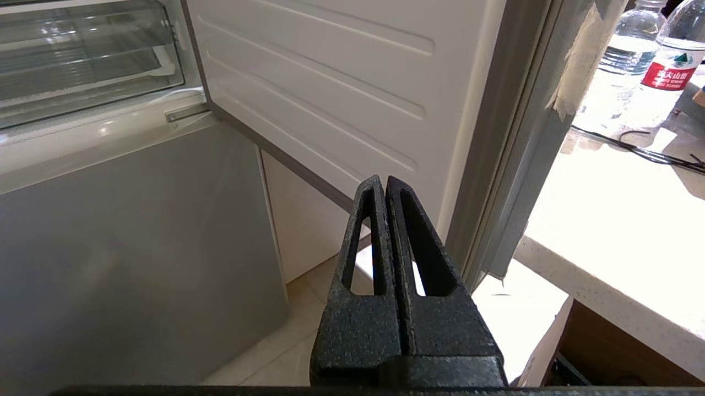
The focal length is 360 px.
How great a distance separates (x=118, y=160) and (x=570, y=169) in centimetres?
68.8

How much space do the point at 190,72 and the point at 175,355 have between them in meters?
0.69

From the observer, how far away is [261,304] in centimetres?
103.0

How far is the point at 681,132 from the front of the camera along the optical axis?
0.54m

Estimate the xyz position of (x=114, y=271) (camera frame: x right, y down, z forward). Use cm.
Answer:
(-45.8, 14.0, 67.5)

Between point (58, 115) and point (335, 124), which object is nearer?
point (335, 124)

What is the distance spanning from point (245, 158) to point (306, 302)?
651 millimetres

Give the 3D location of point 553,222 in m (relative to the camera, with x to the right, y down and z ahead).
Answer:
(0.219, 0.027, 0.391)

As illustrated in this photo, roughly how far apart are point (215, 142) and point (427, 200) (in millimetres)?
494

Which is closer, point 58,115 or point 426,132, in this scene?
point 426,132

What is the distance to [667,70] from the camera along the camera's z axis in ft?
1.60

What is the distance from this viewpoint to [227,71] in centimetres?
53.5

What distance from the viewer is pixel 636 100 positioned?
51.7 cm

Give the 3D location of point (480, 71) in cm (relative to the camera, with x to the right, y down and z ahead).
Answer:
(9.3, -9.4, 26.4)

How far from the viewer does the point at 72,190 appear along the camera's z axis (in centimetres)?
56.3

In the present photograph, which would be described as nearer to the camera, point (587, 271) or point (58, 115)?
point (587, 271)

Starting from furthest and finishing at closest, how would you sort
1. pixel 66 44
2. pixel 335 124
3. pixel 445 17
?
pixel 66 44 → pixel 335 124 → pixel 445 17

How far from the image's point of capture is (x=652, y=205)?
413mm

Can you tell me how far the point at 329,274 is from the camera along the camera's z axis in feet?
4.27

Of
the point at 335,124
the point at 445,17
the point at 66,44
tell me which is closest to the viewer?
the point at 445,17

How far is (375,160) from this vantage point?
375 millimetres

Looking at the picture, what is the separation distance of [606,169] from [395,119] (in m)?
0.33

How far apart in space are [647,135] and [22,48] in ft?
3.07
